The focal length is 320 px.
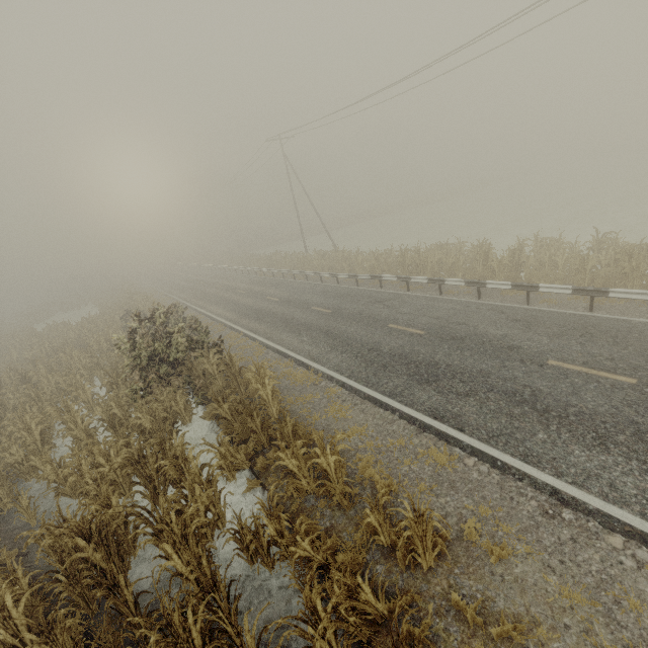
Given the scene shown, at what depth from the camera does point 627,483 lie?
541 centimetres

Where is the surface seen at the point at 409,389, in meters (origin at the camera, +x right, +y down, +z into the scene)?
(2.43, 1.86, 9.20)

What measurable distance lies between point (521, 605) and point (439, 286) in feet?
42.5

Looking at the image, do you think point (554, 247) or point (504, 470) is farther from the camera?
point (554, 247)

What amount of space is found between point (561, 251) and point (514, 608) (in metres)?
15.9

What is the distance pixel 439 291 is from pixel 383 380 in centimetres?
770

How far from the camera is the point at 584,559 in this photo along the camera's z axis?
4.76 m

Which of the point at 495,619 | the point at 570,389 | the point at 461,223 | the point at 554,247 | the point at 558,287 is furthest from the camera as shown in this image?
the point at 461,223

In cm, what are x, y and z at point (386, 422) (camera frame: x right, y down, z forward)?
(162, 258, 845)

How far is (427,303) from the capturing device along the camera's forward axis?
48.5ft

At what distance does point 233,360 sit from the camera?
10.8 meters

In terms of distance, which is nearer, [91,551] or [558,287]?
[91,551]

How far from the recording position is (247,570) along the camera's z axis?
242 inches

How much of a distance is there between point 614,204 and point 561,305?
25.0 m

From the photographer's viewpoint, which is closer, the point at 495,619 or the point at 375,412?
the point at 495,619

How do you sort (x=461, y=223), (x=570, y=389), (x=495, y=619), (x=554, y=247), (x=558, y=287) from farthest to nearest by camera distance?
(x=461, y=223) → (x=554, y=247) → (x=558, y=287) → (x=570, y=389) → (x=495, y=619)

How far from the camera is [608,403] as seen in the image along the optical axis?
6945 mm

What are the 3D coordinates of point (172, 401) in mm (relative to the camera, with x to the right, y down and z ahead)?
(-4957, 2536, 10609)

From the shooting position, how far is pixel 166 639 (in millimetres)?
3912

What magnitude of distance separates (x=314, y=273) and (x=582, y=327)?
16712mm
